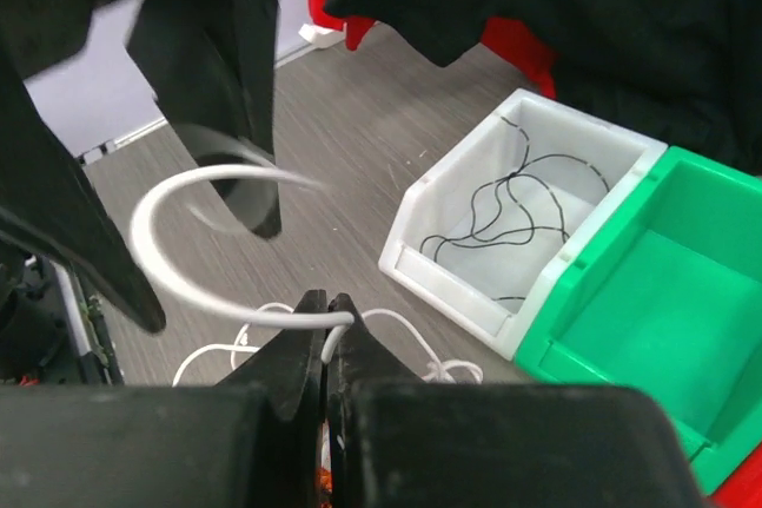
Input: how long is the white bin seen at (x=509, y=272)
1. 0.352m 2. 0.184m
Output: 2. 0.184m
Input: need width of the white bin seen at (x=509, y=272)
1. 0.119m 2. 0.069m
Output: 1. 0.119m
